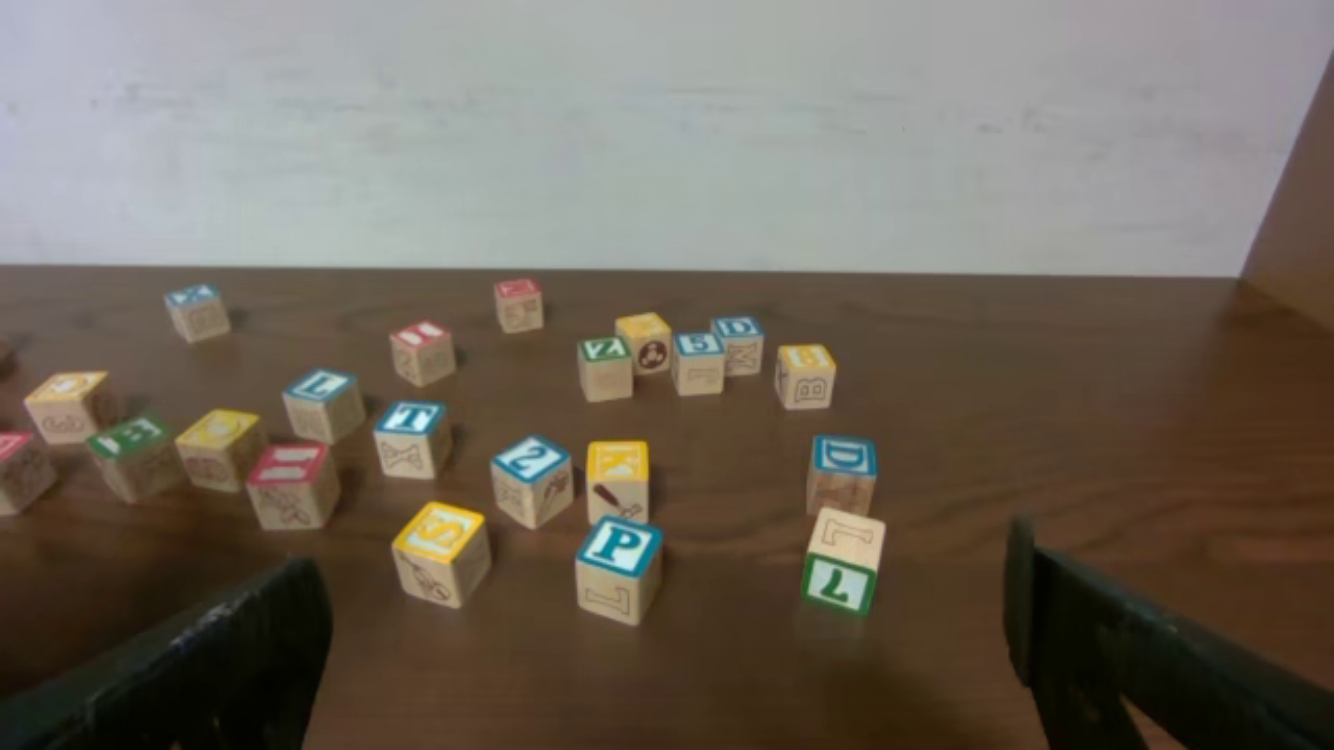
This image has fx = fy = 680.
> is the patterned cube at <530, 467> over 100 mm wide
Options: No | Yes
No
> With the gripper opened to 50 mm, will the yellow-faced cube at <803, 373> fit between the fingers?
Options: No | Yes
Yes
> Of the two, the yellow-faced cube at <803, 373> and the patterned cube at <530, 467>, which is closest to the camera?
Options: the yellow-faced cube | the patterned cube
the patterned cube
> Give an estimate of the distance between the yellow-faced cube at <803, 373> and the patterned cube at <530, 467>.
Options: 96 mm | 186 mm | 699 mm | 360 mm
186 mm
